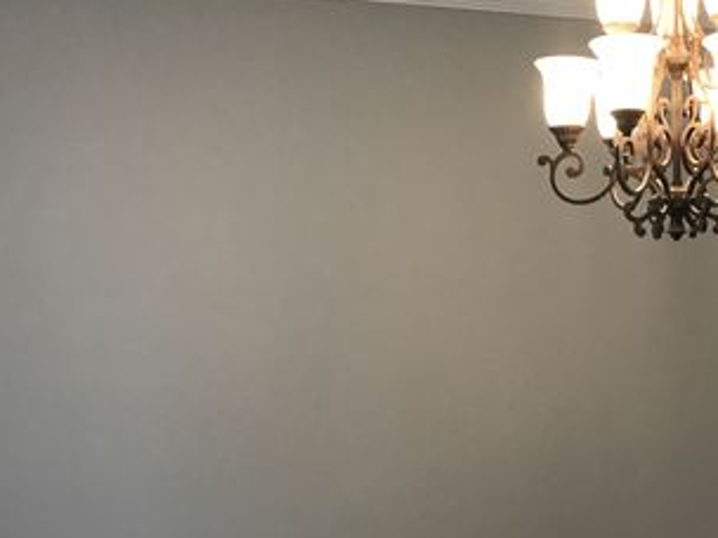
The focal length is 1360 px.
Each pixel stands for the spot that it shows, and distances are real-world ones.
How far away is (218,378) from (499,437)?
83 centimetres

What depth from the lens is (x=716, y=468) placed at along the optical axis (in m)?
4.10

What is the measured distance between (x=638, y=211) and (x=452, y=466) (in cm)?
93

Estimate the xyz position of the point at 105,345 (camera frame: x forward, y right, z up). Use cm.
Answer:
(355, -65, -20)

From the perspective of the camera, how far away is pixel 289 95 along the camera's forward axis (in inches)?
147

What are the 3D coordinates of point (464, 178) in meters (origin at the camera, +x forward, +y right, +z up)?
(3.89, 0.30, 0.26)

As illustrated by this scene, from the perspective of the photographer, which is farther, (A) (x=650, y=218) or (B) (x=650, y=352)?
(B) (x=650, y=352)

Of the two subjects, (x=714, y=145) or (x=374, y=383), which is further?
(x=374, y=383)

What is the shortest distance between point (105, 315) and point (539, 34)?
1484 mm

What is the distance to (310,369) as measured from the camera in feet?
12.2

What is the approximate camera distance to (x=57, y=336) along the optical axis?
3.52 metres

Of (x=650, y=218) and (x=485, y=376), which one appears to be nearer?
(x=650, y=218)

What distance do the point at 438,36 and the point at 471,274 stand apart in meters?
0.67

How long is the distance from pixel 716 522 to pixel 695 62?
82.7 inches

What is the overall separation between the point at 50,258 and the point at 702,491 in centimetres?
204

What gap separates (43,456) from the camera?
11.4ft

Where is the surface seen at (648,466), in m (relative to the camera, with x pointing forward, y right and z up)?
(4.04, 0.88, -0.60)

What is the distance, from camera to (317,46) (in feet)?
12.4

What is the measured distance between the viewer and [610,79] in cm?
226

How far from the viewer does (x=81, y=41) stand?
11.7ft

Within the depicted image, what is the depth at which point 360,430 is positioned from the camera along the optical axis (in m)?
3.75
